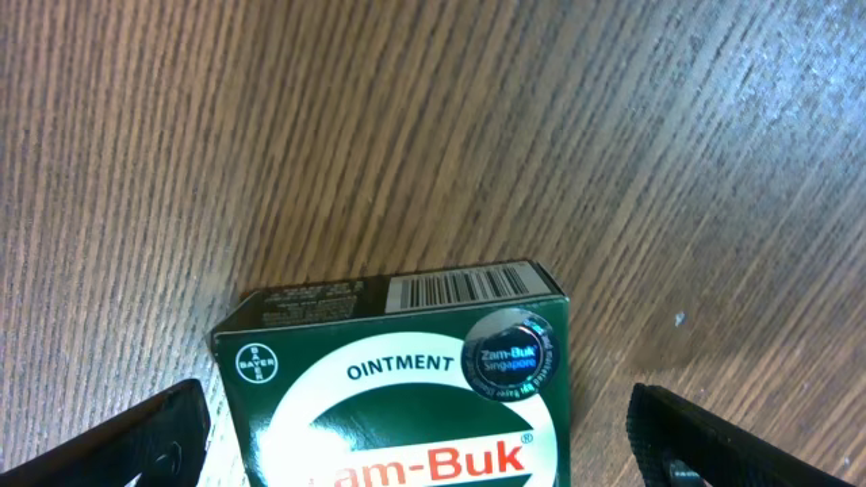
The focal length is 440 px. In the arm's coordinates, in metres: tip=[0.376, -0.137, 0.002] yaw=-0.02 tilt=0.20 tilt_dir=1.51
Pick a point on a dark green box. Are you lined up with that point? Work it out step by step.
Dark green box: at (395, 374)
Going straight down, the gripper lands at: (428, 402)
Error right in the picture ≈ -0.006 m
Error up in the picture ≈ 0.014 m
Picture right, in the arm's axes = (cos(yaw), sin(yaw)) = (cos(-0.02), sin(-0.02)) = (1.000, -0.020)
Picture up, in the arm's axes = (-sin(yaw), cos(yaw)) = (0.020, 1.000)
Move = error right × picture right + error up × picture up = -0.006 × (1.000, -0.020) + 0.014 × (0.020, 1.000) = (-0.006, 0.014) m
New position = tip + move = (0.376, -0.137) + (-0.006, 0.014) = (0.370, -0.123) m
Distance to move = √((-0.006)² + 0.014²) = 0.015 m
Lined up (within 0.02 m)? 0.015 < 0.02, so yes
